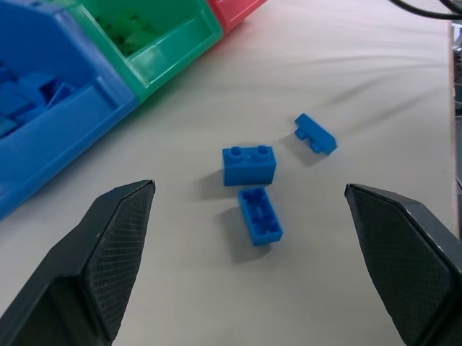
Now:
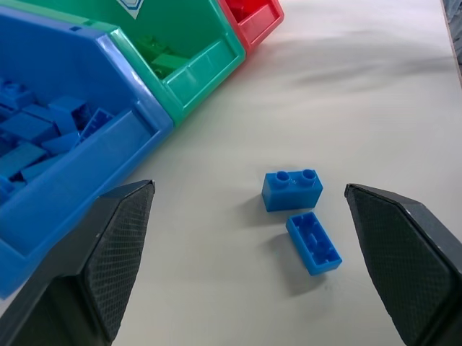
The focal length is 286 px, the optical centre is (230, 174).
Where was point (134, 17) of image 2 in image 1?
out of view
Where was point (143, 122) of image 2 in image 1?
[104, 97]
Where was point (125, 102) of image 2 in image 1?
[88, 78]
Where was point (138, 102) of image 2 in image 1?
[98, 78]
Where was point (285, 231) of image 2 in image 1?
[237, 205]
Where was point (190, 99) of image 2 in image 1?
[157, 76]
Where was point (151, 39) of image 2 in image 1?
[130, 16]
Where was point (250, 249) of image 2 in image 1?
[201, 220]
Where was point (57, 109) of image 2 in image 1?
[27, 84]
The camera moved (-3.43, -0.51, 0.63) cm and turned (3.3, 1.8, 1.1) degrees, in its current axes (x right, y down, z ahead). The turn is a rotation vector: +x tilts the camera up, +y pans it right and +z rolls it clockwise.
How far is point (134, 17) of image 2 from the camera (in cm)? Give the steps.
Match in image 1: out of view, so can't triangulate
Estimated depth ≈ 29.2 cm
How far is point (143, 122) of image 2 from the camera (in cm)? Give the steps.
Match in image 1: (104, 97)
Lens distortion: small
Without the rotation = (104, 97) rotated by (-3.3, -1.8, -1.1) degrees = (94, 116)
Shift in x = 94 - 143 = -49 px
Pixels from centre = 94 - 230 = -136 px
Depth = (focal length · move right - pixels from centre · move ahead) / shift = (286 · (-3.43) - (-136) · 0.63) / (-49) = (-980.98 - (-85.68)) / (-49) = -895.3 / (-49) = 18.3 cm
